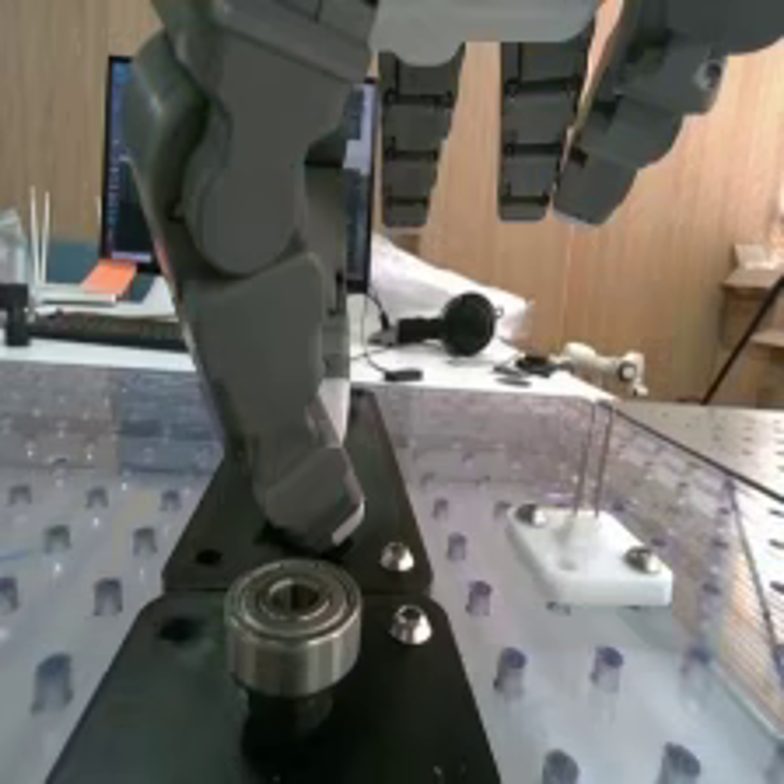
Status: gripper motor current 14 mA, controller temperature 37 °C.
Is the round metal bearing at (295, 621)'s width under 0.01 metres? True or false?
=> False
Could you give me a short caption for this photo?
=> A grey robotic hand reaches down near a metal bearing on a workbench.
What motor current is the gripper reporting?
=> The gripper motor current is 14 mA.
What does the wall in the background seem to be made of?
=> Wood or wood-look panelling
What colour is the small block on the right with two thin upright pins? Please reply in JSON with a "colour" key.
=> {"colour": "white"}
